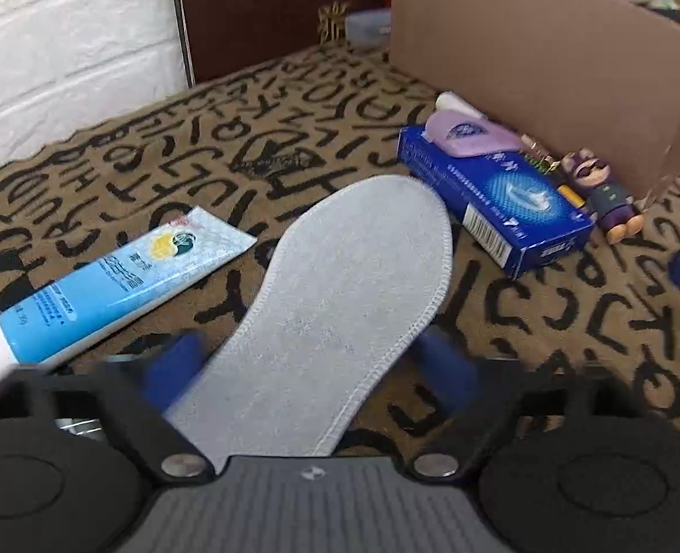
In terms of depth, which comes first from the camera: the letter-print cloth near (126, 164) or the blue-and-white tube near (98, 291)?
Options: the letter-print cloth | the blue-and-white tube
the blue-and-white tube
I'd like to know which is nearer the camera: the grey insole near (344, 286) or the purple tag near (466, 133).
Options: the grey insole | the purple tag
the grey insole
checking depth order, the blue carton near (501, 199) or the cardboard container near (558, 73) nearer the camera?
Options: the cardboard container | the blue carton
the blue carton
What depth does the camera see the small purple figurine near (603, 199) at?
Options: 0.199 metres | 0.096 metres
0.199 metres
